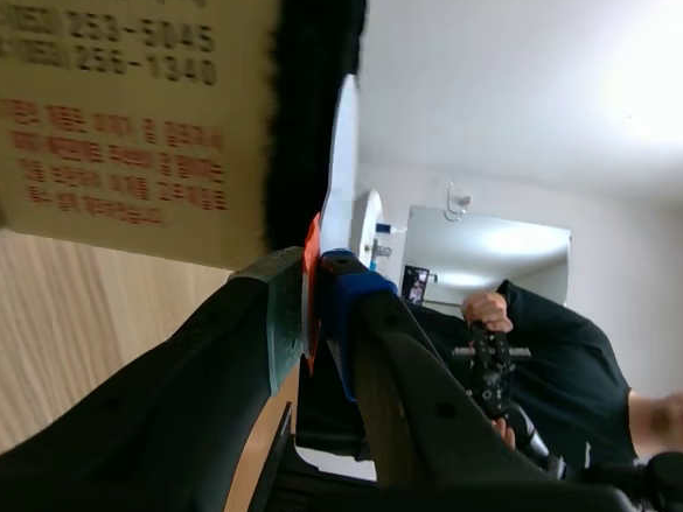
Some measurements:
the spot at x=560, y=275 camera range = 2.3 m
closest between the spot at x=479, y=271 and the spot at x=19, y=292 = The spot at x=19, y=292
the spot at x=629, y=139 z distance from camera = 1.7 m
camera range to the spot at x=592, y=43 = 1.3 m
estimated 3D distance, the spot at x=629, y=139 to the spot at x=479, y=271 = 1.1 m
